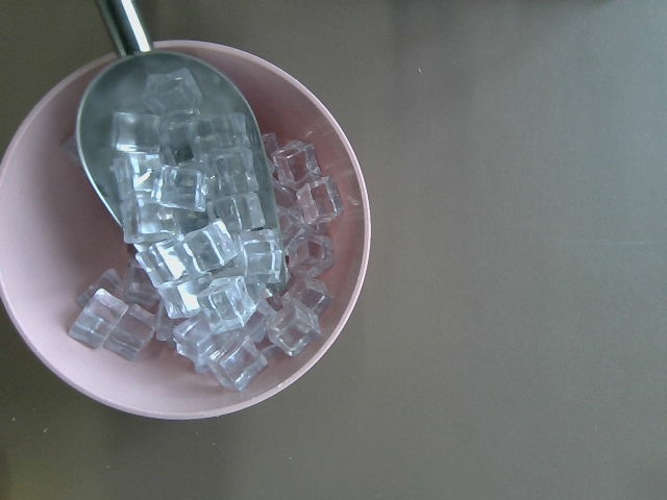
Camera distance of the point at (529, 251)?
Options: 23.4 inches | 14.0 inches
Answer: 14.0 inches
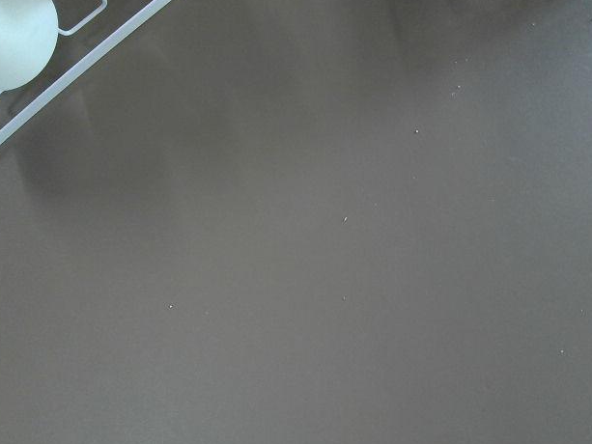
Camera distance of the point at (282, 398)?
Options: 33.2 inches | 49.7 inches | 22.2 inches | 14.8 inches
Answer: 14.8 inches
